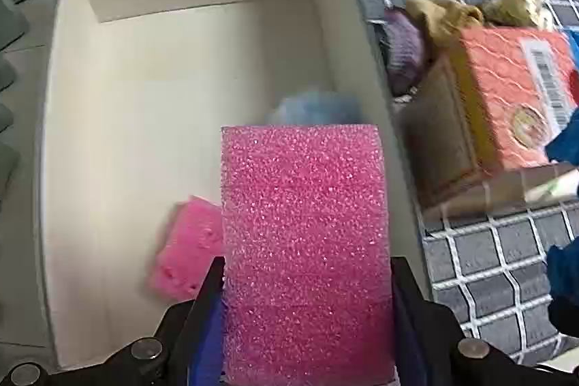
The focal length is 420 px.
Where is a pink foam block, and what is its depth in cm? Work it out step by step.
Location: (306, 245)
Edges: (225, 259), (388, 256)
Apparent size = √((388 - 225)² + (259 - 256)²) = 163 px
Physical size ≈ 4.1 cm
Distance = focal length × physical size / apparent size = 420 × 4.1 / 163 = 10.6 cm
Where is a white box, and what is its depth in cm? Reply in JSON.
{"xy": [74, 122], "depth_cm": 25.1}
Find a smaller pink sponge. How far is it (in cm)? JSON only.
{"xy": [186, 248], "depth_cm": 25.6}
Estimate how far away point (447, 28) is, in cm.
31.7
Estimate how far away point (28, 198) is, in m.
0.781
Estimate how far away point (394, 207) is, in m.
0.233
